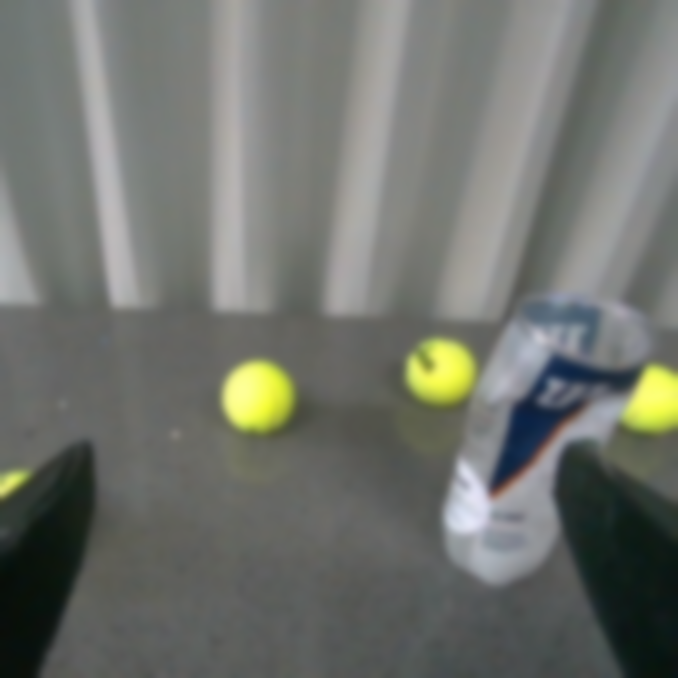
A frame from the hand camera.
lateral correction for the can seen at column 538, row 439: 154 mm right
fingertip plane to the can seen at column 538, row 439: 188 mm
